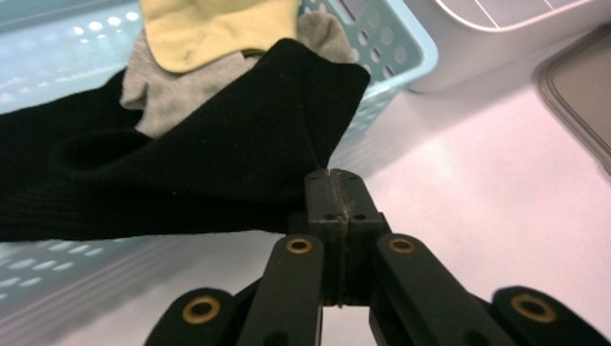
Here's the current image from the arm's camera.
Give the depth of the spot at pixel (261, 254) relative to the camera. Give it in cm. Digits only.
19.7
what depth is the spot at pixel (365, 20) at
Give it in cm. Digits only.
19.9
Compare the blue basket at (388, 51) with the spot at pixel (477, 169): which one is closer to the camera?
blue basket at (388, 51)
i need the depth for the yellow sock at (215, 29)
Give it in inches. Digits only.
8.3
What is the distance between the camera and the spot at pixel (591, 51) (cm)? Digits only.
32.4
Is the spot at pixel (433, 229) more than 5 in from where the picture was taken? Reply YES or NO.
YES
